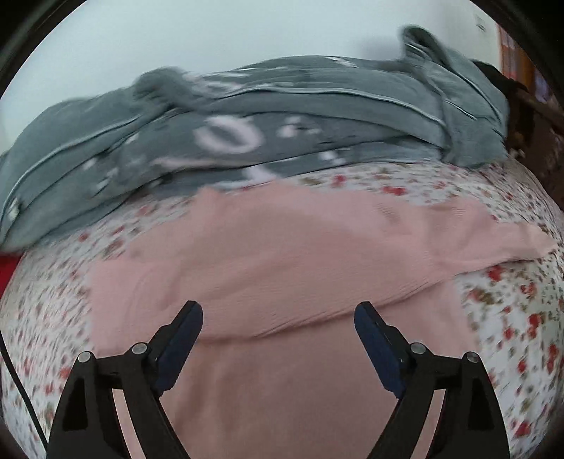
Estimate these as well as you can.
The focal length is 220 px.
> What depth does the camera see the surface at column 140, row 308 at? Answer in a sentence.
Measured from the camera, the surface at column 140, row 308 is 21.3 centimetres away.
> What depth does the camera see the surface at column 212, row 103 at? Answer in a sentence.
Measured from the camera, the surface at column 212, row 103 is 30.9 centimetres away.
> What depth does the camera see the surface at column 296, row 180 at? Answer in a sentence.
Measured from the camera, the surface at column 296, row 180 is 35.8 centimetres away.
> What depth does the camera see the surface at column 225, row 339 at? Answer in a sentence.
Measured from the camera, the surface at column 225, row 339 is 17.2 centimetres away.
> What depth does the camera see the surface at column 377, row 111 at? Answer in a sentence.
Measured from the camera, the surface at column 377, row 111 is 30.3 centimetres away.
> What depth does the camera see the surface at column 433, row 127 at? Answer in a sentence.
Measured from the camera, the surface at column 433, row 127 is 32.3 centimetres away.
